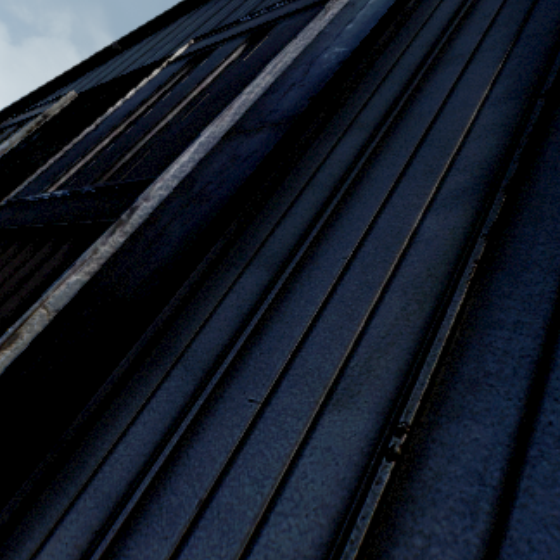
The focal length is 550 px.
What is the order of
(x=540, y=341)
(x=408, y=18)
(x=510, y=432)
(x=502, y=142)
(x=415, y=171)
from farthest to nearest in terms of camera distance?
(x=408, y=18) → (x=415, y=171) → (x=502, y=142) → (x=540, y=341) → (x=510, y=432)

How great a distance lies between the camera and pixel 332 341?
310cm

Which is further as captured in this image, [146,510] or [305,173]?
[305,173]

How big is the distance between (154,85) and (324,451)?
9182 mm

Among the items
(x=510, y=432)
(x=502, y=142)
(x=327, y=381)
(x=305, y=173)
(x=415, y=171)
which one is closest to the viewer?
(x=510, y=432)

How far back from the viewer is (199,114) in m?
7.13

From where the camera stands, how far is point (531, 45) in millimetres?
4327

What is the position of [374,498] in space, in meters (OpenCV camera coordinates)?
(0.38, 0.87, 2.34)

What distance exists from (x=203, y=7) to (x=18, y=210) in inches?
446

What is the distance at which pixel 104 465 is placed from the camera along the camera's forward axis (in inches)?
132

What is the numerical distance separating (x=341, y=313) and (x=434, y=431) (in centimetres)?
98

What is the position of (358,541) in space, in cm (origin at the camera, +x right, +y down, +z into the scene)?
(31, 99, 225)

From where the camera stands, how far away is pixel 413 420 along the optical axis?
2.49 meters

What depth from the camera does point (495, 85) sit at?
4.17 metres

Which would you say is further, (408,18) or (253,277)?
(408,18)

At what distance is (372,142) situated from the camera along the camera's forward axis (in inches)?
178

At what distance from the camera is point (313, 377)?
117 inches

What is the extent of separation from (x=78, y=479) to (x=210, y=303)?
137 centimetres

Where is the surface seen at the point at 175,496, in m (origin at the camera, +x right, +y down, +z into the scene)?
(-0.52, 1.07, 2.90)

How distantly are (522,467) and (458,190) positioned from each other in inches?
73.3

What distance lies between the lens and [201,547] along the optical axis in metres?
2.61

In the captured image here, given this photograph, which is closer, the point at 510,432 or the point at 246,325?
the point at 510,432

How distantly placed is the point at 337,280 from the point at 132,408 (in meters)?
1.53
